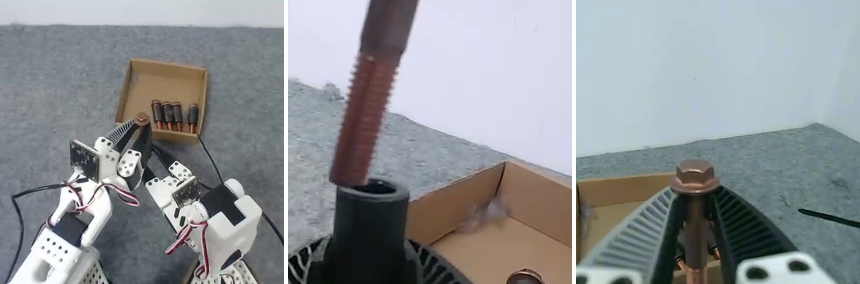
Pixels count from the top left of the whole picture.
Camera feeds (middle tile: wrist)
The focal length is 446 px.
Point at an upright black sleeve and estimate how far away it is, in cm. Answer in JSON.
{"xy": [367, 214], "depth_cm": 10.7}
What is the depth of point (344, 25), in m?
0.532
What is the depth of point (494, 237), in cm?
30.6
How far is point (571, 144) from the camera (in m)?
0.427
